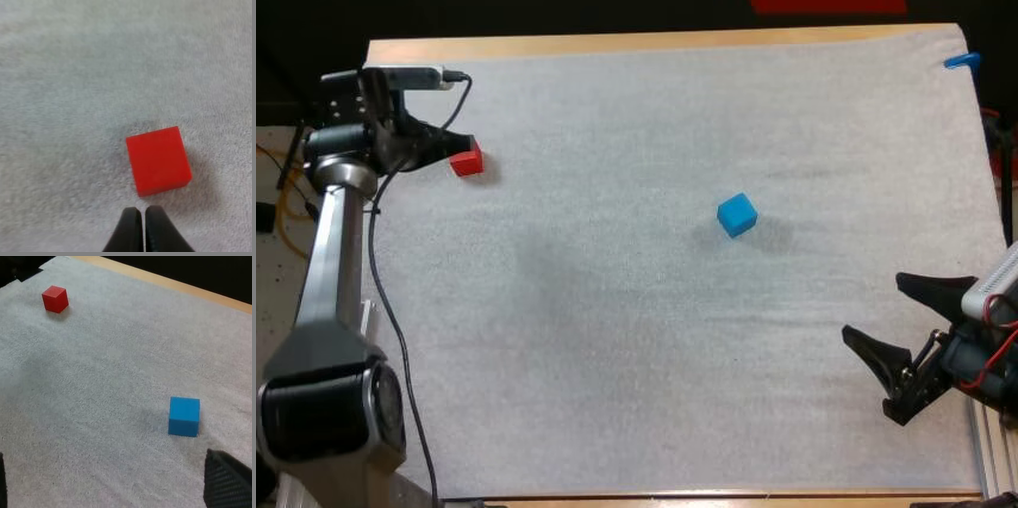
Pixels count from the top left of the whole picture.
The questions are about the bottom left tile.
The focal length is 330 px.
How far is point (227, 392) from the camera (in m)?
0.53
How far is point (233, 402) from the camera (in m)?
0.51
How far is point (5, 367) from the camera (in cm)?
62.6
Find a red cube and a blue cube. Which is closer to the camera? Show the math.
Red cube: pixel (55, 298), depth ≈ 70.1 cm
Blue cube: pixel (183, 416), depth ≈ 45.8 cm
Depths: 45.8 < 70.1
Closer to the camera: blue cube
